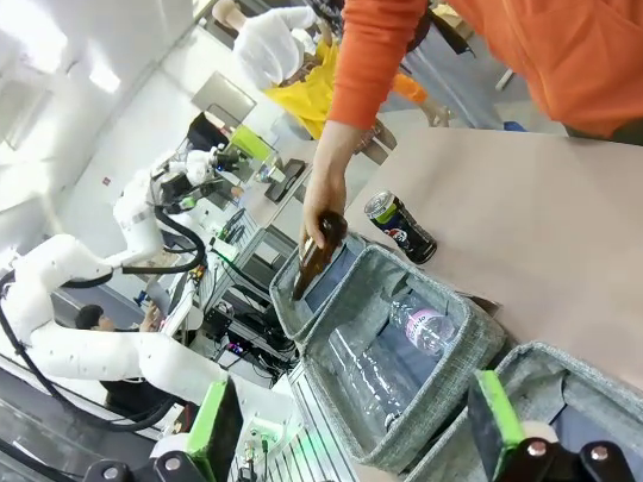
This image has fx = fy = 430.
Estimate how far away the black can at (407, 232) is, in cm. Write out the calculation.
Real size: about 14.1 cm
Opposite edges: (372, 197), (431, 256)
Size in the image = sqrt((431 - 372)^2 + (256 - 197)^2) = 83 px
Depth = focal length * real size / size in the image = 430 * 14.1 / 83 = 73.0 cm
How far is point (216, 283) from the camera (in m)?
2.337
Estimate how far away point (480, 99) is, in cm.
203.8
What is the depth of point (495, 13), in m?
0.470
